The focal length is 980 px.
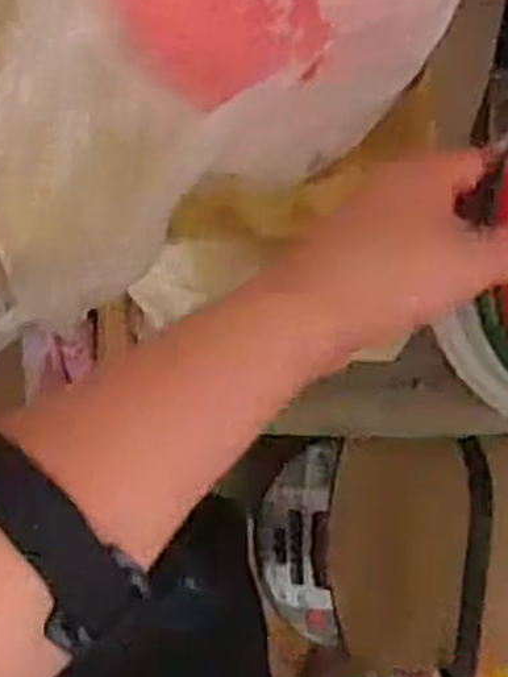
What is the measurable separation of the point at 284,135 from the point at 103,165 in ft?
0.331

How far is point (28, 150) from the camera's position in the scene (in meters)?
0.523

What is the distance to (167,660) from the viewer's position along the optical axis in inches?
45.30

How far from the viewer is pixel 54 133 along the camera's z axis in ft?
1.725

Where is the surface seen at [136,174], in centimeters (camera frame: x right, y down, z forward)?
(-6.6, -9.1, 54.4)

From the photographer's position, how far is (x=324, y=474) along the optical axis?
3.305ft

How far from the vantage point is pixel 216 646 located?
116.6 centimetres

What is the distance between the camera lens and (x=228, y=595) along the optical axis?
1181 mm

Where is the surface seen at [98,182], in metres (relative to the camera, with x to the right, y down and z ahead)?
(-0.087, -0.087, 0.541)

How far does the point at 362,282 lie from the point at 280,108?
0.594 feet

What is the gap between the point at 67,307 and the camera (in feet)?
1.818

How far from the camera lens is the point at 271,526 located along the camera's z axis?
103.9 centimetres

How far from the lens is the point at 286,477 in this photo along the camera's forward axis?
1.031 m

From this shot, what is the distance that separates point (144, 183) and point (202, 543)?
69.8 cm

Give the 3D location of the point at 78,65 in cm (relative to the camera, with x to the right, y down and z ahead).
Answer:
(-9.8, -15.1, 53.8)

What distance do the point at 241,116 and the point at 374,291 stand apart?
0.182 metres
